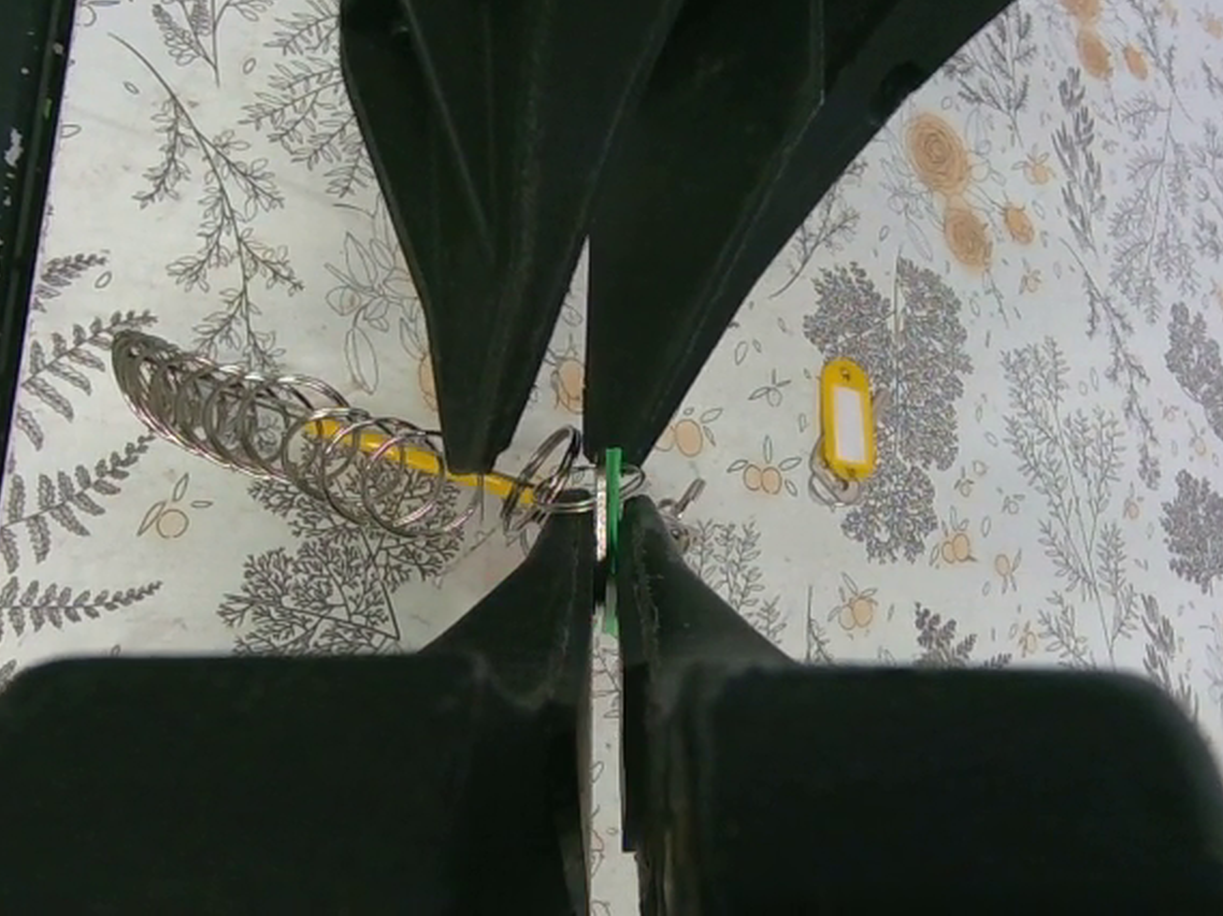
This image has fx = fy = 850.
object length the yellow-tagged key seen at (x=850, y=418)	0.048 m
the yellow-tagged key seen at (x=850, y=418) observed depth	0.321 m
